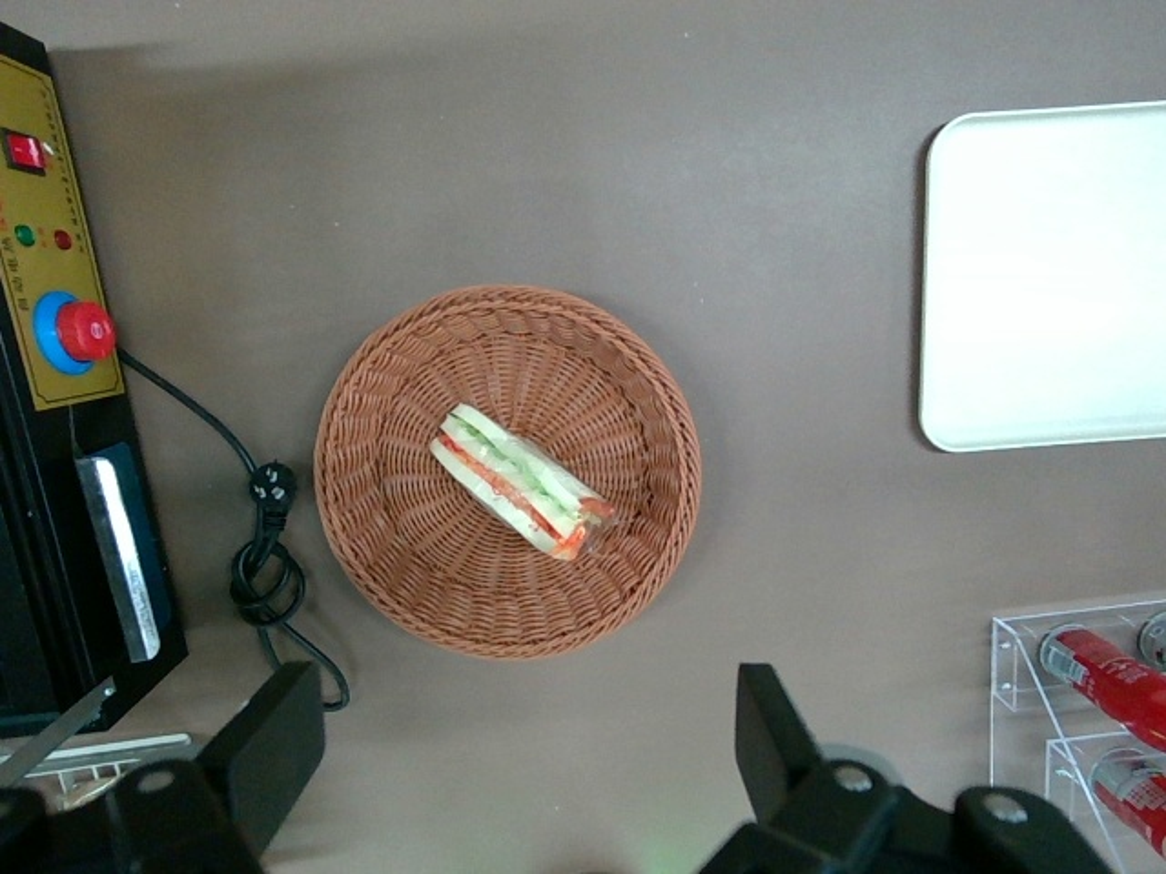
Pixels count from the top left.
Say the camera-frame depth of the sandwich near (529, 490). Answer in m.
0.490 meters

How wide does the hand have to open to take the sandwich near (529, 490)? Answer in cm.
5.4 centimeters

